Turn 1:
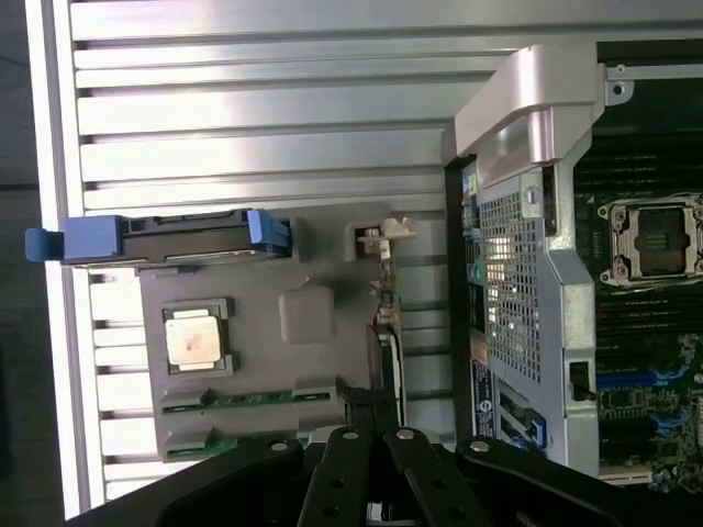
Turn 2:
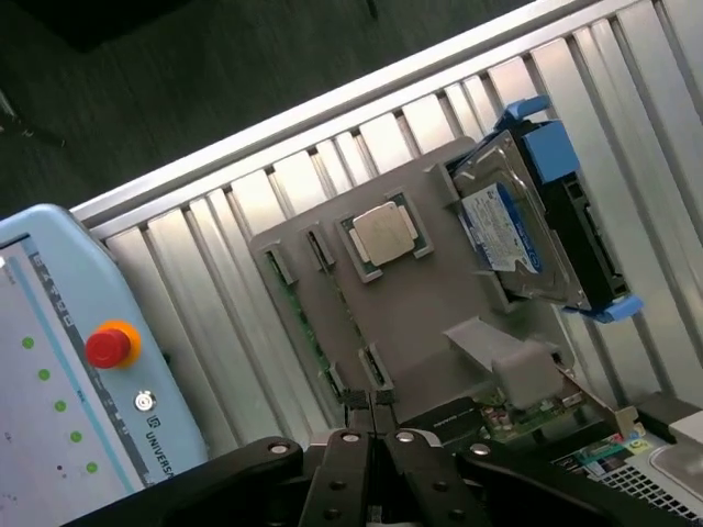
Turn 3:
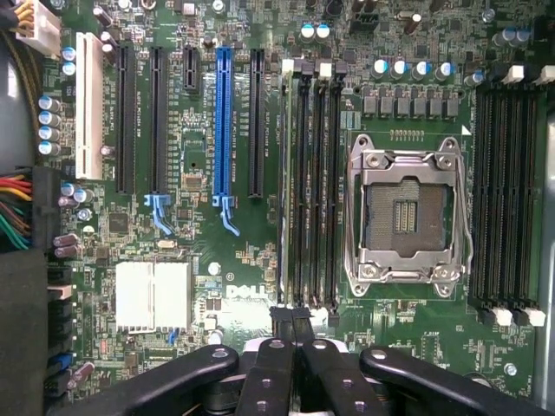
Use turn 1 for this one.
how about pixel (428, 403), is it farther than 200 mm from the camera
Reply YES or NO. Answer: YES
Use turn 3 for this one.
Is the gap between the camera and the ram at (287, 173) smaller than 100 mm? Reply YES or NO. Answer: NO
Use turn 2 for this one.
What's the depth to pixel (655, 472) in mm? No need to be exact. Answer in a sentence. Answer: Measured from the camera, pixel (655, 472) is 300 mm away.
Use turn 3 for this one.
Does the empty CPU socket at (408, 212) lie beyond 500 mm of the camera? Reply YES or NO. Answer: NO
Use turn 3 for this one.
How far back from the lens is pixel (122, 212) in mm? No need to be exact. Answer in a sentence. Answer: Pixel (122, 212) sits 216 mm from the camera.
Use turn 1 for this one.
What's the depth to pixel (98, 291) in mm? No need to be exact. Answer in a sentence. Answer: Pixel (98, 291) is at a depth of 372 mm.
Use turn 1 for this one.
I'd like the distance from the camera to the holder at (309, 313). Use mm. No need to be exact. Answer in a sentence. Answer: The depth of the holder at (309, 313) is 233 mm.
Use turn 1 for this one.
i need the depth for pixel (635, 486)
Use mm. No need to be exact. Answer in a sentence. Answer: Along the camera's viewing axis, pixel (635, 486) is 367 mm out.
